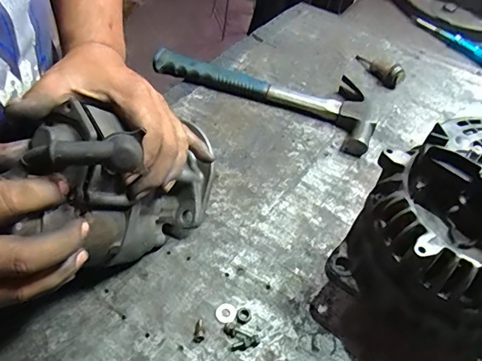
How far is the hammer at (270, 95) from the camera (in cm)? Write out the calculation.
Opposite edges: (160, 48), (371, 137)
Real size across the line of sight ≈ 33.3 cm
Size in the image = sqrt((371 - 160)^2 + (137 - 48)^2) = 229 px
Focal length ≈ 420 px
Distance = focal length * real size / size in the image = 420 * 33.3 / 229 = 61.1 cm
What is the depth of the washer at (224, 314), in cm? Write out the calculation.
Opposite edges: (214, 313), (236, 313)
Real size across the line of sight ≈ 2.1 cm
Size in the image = 236 - 214 = 22 px
Distance = focal length * real size / size in the image = 420 * 2.1 / 22 = 40.1 cm
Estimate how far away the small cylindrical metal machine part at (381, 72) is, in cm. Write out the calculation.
Opposite edges: (356, 55), (393, 89)
Real size across the line of sight ≈ 8.0 cm
Size in the image = sqrt((393 - 356)^2 + (89 - 55)^2) = 50 px
Distance = focal length * real size / size in the image = 420 * 8.0 / 50 = 67.2 cm
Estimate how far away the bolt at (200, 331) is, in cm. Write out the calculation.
Opposite edges: (201, 319), (197, 343)
Real size across the line of sight ≈ 2.2 cm
Size in the image = sqrt((201 - 197)^2 + (343 - 319)^2) = 24 px
Distance = focal length * real size / size in the image = 420 * 2.2 / 24 = 38.5 cm
